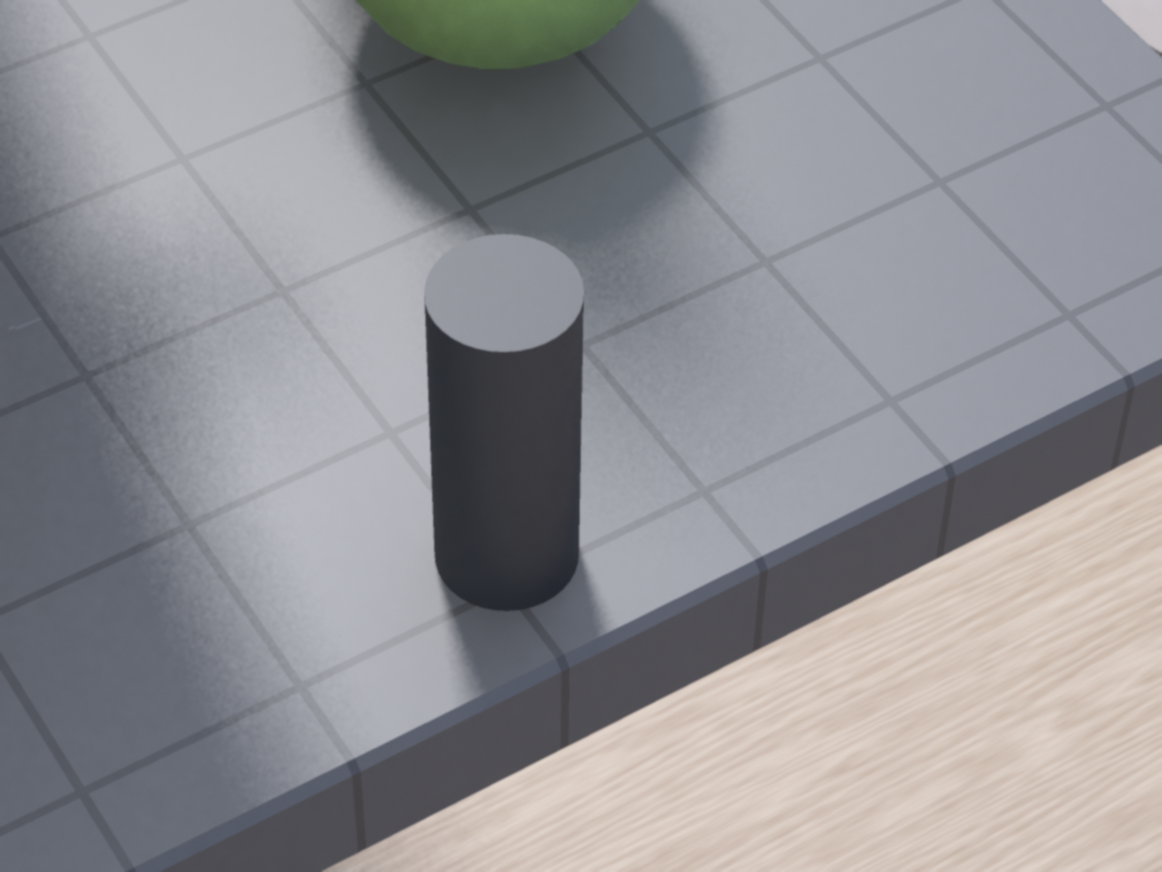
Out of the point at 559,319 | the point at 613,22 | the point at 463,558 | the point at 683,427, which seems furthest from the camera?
the point at 613,22

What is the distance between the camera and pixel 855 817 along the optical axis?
4.623 ft

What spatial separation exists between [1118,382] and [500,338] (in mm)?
156

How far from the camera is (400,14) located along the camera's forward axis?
66.7 cm

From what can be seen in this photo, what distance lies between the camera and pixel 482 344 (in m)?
0.55

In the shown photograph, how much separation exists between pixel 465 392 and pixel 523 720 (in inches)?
3.00

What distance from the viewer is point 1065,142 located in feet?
2.25

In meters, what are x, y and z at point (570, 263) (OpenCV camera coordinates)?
(-0.002, -0.031, 0.560)

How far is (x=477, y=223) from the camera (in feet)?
2.19

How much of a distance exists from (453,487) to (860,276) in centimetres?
12.2

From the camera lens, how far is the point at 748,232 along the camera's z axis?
66.8cm

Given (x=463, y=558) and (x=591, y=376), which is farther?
(x=591, y=376)

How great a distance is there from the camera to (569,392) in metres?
0.56

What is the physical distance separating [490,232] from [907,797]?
794 mm

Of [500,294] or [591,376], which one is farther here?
[591,376]

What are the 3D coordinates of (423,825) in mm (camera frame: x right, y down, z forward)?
(-70, 173, 1404)

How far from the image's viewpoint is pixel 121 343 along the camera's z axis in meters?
0.65
